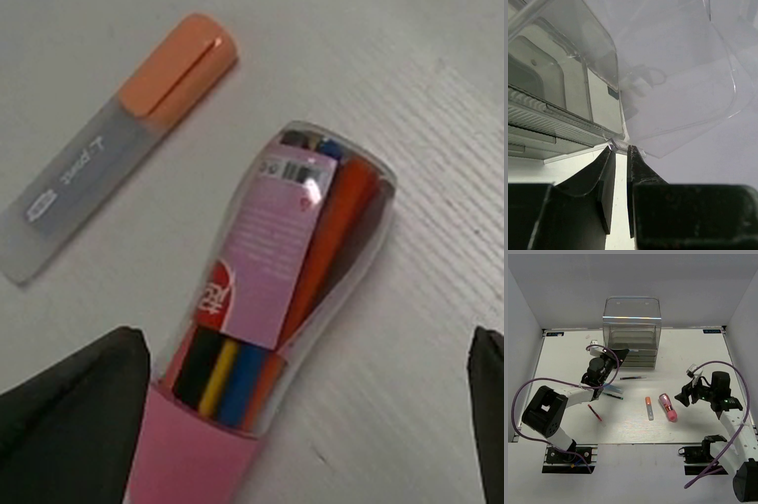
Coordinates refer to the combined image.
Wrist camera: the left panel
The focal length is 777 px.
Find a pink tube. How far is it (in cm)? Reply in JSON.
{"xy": [261, 331], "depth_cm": 23.1}
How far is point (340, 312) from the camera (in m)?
0.27
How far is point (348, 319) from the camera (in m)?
0.27
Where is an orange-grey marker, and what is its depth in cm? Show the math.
Position in the image: (112, 149)
Endpoints: (85, 125), (134, 171)
Apparent size = √((134 - 85)² + (171 - 125)²) = 67 px
True size ≈ 2.4 cm
Depth = focal length · true size / apparent size = 777 · 2.4 / 67 = 27.8 cm
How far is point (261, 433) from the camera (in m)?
0.24
